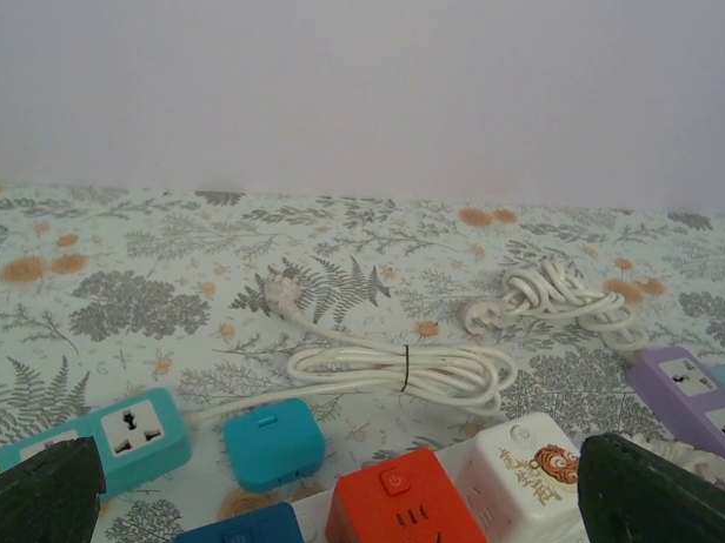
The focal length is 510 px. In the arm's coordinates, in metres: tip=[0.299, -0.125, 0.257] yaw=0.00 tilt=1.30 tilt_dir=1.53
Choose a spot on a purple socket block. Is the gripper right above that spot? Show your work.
Purple socket block: at (669, 379)
Where the gripper would land: below the picture
Error right in the picture ≈ 0.300 m
Error up in the picture ≈ 0.213 m
Picture right, in the arm's axes = (cos(yaw), sin(yaw)) = (cos(0.00), sin(0.00)) = (1.000, 0.000)
Picture up, in the arm's axes = (-sin(yaw), cos(yaw)) = (0.000, 1.000)
Move = error right × picture right + error up × picture up = 0.300 × (1.000, 0.000) + 0.213 × (0.000, 1.000) = (0.300, 0.213) m
Target = tip + move = (0.299, -0.125) + (0.300, 0.213) = (0.599, 0.088) m
Distance to move = √(0.300² + 0.213²) = 0.368 m
Lined up (within 0.02 m)? 0.368 ≥ 0.02, so no
